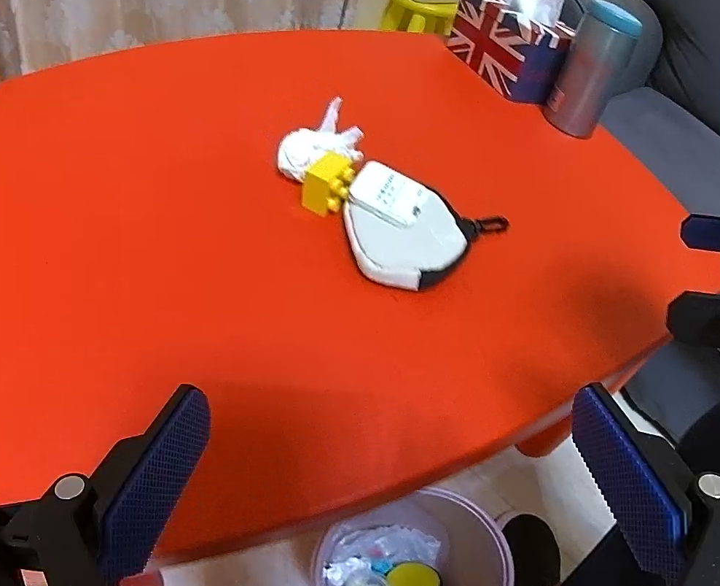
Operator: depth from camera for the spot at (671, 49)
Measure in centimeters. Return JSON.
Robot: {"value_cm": 75.0}
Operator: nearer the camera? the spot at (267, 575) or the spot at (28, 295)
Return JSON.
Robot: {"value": "spot at (28, 295)"}
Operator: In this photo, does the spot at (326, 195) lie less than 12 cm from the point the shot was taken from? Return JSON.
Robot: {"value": false}
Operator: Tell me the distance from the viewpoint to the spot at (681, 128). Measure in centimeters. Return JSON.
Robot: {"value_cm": 69.3}
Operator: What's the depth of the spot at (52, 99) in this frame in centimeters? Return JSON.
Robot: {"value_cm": 34.9}
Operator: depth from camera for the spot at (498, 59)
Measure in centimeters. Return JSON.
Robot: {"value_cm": 46.2}
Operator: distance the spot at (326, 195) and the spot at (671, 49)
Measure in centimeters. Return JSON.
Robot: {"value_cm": 101.8}
